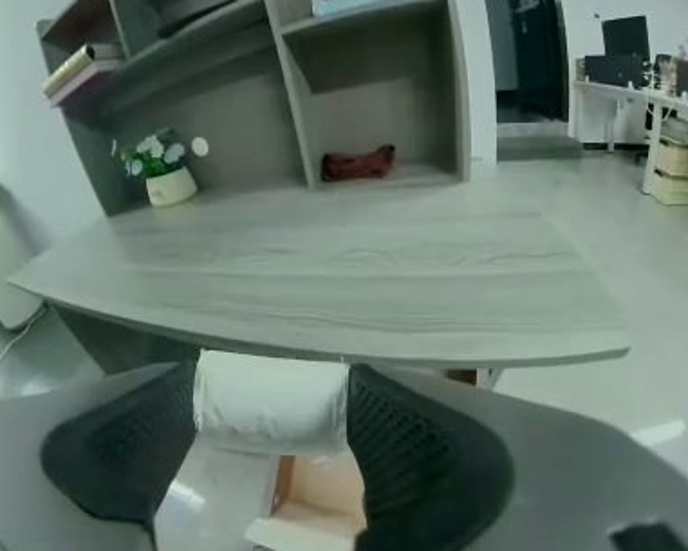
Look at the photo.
Distance between the point at [159, 289] and the point at [244, 105] please
Answer in millimetres. Format: JSON
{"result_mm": 419}
Is the white roll further back in the scene than the point at [257, 308]? Format: JSON
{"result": false}
Estimate depth: the point at [475, 170]. Answer in millimetres. Format: JSON
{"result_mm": 427}
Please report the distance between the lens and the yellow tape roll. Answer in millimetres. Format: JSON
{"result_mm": null}
